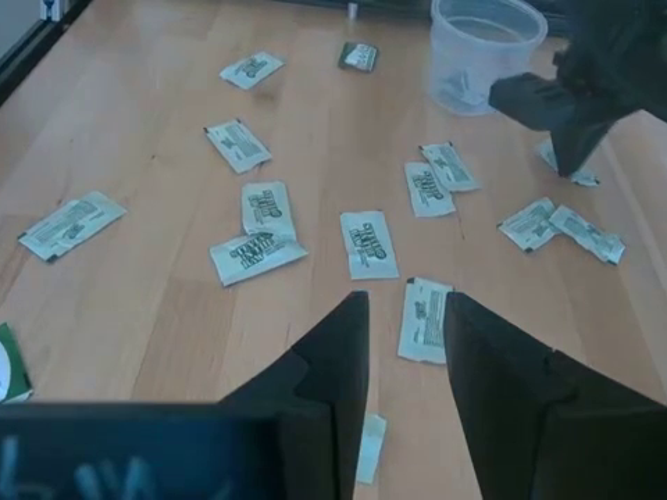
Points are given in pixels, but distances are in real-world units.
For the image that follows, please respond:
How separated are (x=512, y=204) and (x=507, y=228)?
29 millimetres

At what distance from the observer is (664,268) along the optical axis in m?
0.34

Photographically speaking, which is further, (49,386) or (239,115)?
(239,115)

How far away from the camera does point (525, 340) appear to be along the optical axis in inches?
3.06

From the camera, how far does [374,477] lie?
0.24 metres

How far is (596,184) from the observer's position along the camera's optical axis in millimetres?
395

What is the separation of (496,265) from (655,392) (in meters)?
0.13

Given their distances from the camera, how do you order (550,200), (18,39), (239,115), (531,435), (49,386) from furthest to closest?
(18,39), (239,115), (550,200), (49,386), (531,435)

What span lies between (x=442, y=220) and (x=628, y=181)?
0.20 m

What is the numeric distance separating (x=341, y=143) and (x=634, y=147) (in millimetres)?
294

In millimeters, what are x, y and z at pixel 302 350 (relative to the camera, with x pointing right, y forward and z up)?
(-5, 74, -16)

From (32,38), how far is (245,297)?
379 mm

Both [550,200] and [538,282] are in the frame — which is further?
[550,200]

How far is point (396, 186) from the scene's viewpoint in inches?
14.82

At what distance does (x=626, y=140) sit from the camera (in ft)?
1.44

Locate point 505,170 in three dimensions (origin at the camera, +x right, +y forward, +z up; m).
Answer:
(0.154, 0.398, 0.072)

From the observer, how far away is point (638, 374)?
0.935ft

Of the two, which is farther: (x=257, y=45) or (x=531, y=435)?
(x=257, y=45)

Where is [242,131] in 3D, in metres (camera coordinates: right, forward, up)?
(-0.079, 0.404, 0.105)

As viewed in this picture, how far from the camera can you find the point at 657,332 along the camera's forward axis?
0.30 meters

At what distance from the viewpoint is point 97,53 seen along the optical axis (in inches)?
18.28

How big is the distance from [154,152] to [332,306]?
205 mm

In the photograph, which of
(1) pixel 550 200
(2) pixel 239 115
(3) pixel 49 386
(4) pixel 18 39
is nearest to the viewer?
(3) pixel 49 386
